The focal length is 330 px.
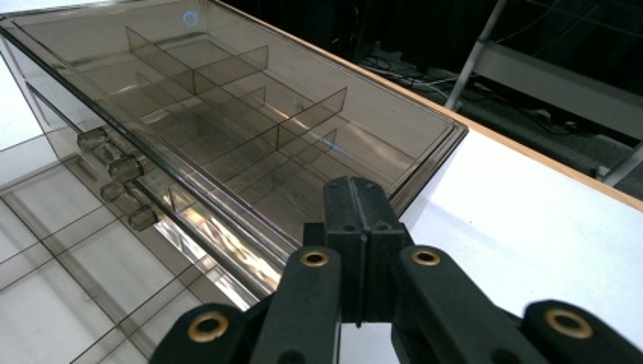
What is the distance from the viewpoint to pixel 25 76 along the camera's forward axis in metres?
0.188

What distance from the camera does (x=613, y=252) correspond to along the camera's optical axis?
0.275 m

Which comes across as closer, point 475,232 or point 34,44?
point 34,44

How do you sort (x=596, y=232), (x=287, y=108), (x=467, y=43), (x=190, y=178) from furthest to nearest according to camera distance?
1. (x=467, y=43)
2. (x=596, y=232)
3. (x=287, y=108)
4. (x=190, y=178)

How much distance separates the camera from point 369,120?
0.212 meters

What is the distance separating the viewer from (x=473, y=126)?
1.296ft

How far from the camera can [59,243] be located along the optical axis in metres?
0.202

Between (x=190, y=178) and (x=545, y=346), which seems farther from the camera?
(x=190, y=178)

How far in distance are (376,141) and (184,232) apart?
0.413 ft

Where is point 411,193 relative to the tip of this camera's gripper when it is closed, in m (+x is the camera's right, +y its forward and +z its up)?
(0.026, 0.013, 0.004)

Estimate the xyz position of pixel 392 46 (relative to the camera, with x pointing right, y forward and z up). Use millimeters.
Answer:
(475, 2170, 905)

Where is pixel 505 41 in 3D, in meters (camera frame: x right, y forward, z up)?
(0.995, 1.751, 0.758)

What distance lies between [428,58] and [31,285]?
2.254 metres

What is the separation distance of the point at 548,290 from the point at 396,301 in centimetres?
22.6

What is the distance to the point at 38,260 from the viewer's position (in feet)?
0.633

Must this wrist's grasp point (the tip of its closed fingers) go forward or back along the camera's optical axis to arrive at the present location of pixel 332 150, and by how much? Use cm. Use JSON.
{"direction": "forward", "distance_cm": 10.6}

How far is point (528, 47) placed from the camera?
1.713 m

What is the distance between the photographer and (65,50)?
19.5 centimetres

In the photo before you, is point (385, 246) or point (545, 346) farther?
point (385, 246)

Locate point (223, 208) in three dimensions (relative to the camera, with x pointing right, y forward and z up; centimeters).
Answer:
(-3.3, 11.2, -0.9)

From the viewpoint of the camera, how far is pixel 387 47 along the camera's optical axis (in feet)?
7.193

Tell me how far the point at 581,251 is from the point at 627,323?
6.0cm

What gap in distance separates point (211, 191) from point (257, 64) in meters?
0.152

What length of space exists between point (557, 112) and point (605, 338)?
2.194m

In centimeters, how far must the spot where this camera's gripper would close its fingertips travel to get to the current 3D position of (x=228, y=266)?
5.0

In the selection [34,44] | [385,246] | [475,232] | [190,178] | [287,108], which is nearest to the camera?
[385,246]

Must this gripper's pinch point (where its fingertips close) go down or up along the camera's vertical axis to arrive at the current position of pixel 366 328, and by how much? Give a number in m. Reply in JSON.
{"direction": "down", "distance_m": 0.079}
